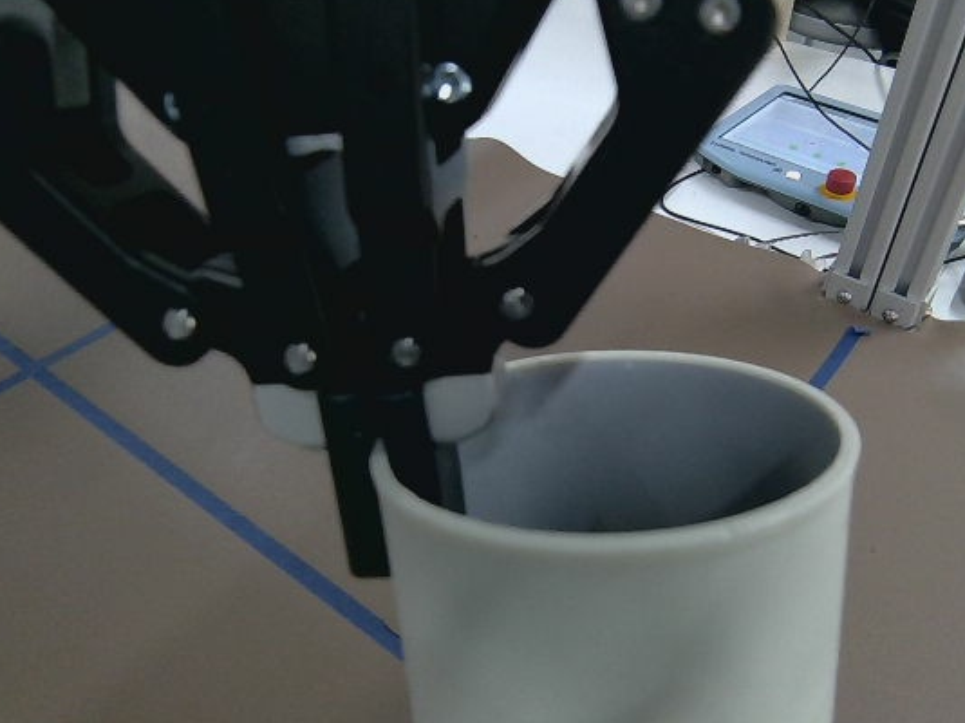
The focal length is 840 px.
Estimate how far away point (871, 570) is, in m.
0.424
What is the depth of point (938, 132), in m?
0.484
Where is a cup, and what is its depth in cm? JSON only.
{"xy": [618, 624], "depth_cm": 13.0}
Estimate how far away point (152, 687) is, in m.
0.370
